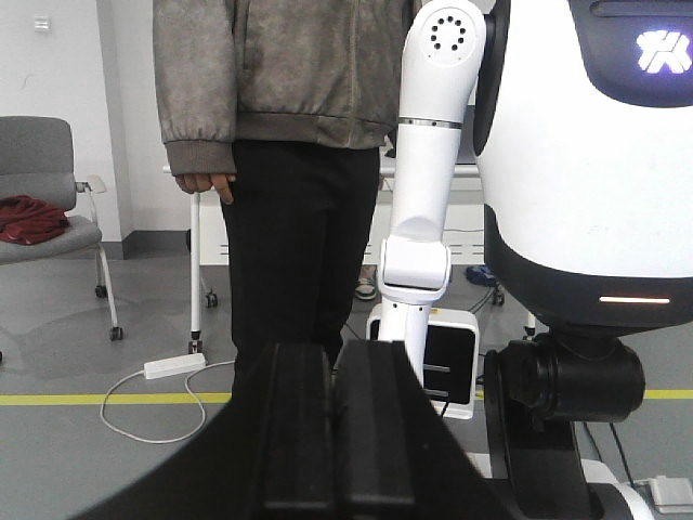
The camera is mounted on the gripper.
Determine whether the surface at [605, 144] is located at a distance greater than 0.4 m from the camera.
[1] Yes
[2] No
[1] Yes

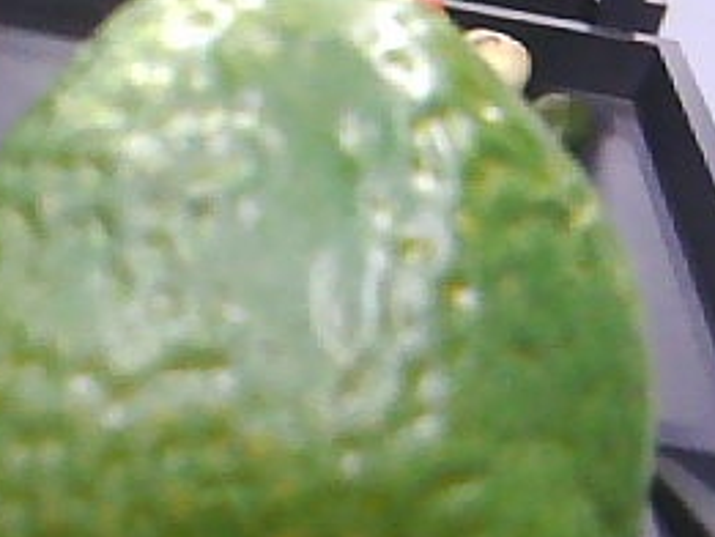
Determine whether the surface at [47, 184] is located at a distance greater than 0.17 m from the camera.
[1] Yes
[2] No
[2] No

